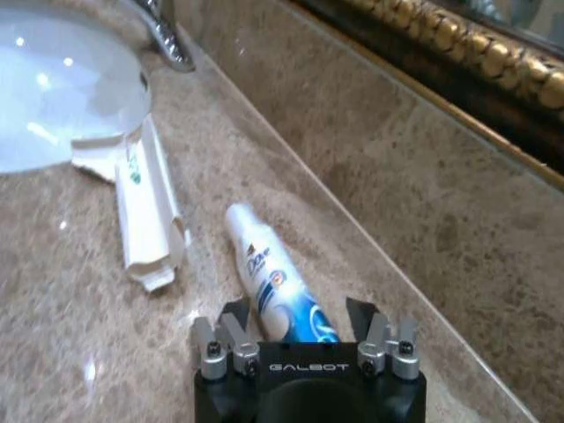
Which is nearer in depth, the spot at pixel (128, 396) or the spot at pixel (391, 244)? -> The spot at pixel (128, 396), it seems.
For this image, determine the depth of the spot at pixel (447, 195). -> I'd estimate 10.3 inches.
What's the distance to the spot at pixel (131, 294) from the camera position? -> 8.6 inches.
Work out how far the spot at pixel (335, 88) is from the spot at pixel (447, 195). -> That's roughly 6.2 inches.
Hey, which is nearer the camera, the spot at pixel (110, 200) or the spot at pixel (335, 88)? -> the spot at pixel (110, 200)
